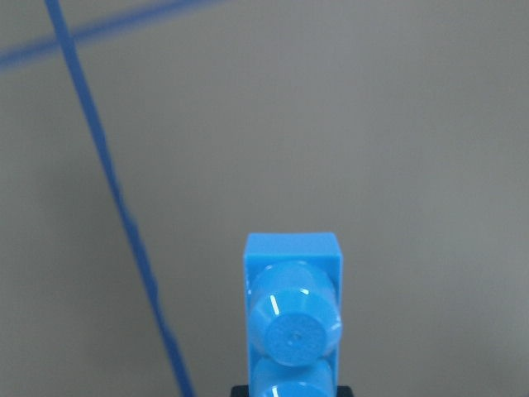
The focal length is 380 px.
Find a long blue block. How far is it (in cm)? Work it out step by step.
Location: (293, 270)
Edges: (246, 314), (339, 314)
Size in the image = 339 - 246 = 93 px
Real size: about 3.1 cm
Distance from the camera = focal length * real size / size in the image = 380 * 3.1 / 93 = 12.7 cm
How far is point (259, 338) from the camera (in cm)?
12.8
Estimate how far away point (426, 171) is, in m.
0.321
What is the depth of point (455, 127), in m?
0.325
